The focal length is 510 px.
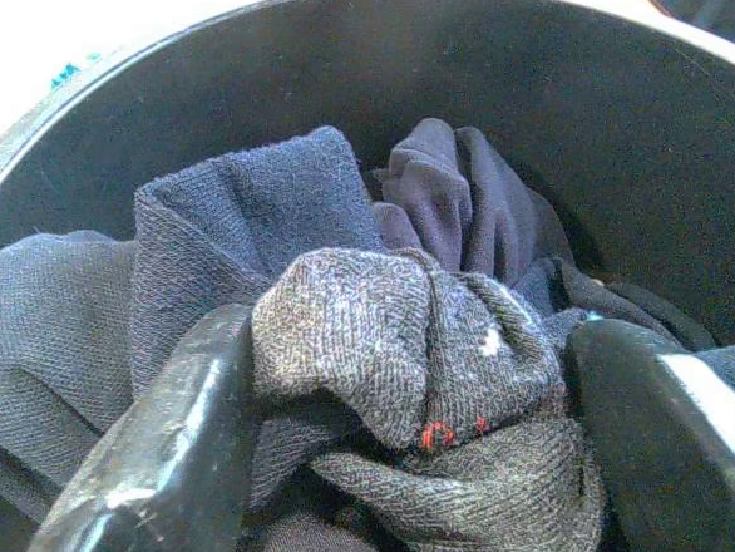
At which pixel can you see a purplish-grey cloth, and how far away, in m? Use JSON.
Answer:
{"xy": [460, 196], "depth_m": 0.208}

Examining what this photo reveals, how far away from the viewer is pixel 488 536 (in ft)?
0.243

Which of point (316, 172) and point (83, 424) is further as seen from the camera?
point (316, 172)

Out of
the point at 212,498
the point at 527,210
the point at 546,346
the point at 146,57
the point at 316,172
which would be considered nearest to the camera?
the point at 212,498

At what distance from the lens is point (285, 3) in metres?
0.198

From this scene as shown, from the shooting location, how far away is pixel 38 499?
102 millimetres

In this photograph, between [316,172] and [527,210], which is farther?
[527,210]

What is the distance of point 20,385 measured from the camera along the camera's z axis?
0.099 metres

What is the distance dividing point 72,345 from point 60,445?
20 millimetres

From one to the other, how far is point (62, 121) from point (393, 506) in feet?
0.502

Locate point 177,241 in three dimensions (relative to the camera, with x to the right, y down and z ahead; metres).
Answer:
(-0.036, -0.006, 0.097)

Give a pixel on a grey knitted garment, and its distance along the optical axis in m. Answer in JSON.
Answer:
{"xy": [396, 360], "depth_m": 0.076}

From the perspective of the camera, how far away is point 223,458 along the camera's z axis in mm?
69

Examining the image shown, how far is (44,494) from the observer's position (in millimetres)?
102

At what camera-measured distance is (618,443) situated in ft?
0.259

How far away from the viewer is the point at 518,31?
20.5 centimetres

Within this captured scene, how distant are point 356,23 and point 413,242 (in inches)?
3.84

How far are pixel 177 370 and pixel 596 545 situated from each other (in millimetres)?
68

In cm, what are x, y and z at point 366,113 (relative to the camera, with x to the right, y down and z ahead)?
(0.0, -7.8, 24.5)
